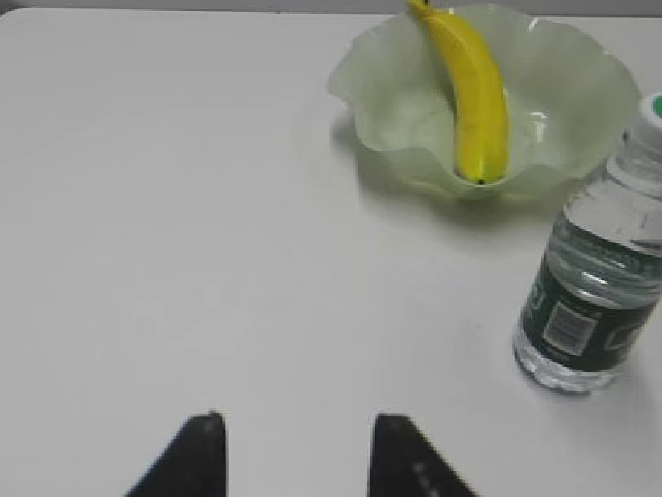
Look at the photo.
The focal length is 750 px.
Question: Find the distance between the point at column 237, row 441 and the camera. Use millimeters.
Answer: The depth is 386 mm.

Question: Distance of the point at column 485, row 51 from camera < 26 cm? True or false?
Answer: false

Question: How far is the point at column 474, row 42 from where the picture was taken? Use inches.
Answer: 23.1 in from the camera.

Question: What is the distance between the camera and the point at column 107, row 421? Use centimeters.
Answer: Roughly 39.0 cm from the viewpoint.

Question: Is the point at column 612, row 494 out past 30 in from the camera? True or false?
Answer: false

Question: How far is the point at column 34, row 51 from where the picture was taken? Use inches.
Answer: 25.2 in, roughly.

